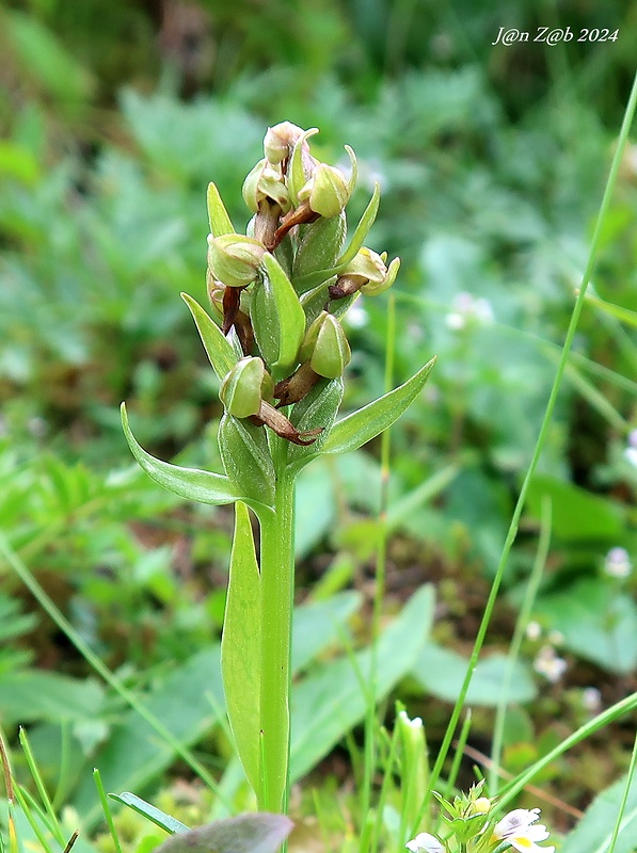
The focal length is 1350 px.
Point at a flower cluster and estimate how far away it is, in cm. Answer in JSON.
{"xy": [290, 282], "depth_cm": 14.7}
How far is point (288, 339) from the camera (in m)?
0.14
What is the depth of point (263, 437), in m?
0.15
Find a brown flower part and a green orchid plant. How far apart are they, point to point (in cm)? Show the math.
Brown flower part: pixel (284, 425), depth ≈ 14.3 cm
Green orchid plant: pixel (276, 409), depth ≈ 14.6 cm
Gap in the image plane ≈ 0.2 cm
Depth gap = 14.6 - 14.3 = 0.3 cm
Distance = √(gap in the image plane² + depth gap²) = √(0.2² + 0.3²) = 0.4 cm
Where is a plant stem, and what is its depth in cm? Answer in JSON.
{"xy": [277, 634], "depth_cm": 15.0}
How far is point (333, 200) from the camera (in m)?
0.14
